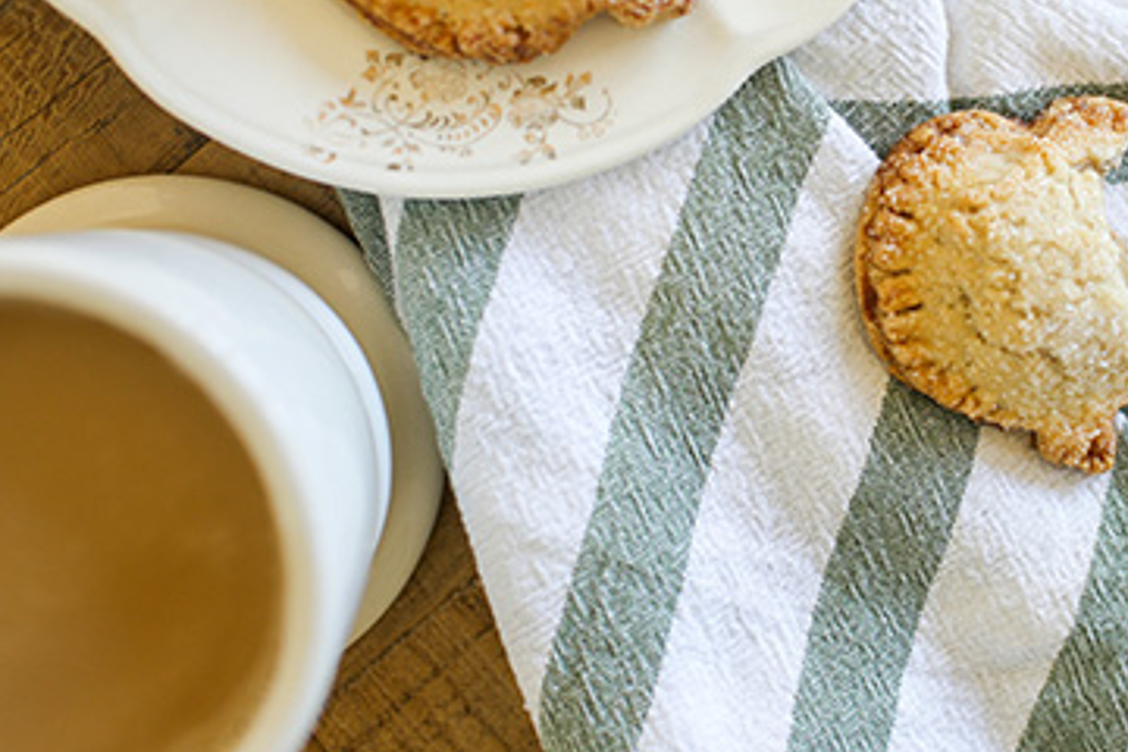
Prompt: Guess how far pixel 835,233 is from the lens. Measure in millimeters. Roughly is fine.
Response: 496 millimetres

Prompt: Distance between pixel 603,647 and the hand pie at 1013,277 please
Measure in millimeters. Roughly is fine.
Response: 121 millimetres

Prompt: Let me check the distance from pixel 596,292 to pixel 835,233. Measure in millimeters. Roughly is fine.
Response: 55 millimetres

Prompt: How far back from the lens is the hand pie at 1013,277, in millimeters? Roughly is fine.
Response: 484 millimetres

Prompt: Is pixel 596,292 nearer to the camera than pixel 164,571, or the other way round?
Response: pixel 164,571

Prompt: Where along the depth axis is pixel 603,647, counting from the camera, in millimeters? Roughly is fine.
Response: 479 millimetres

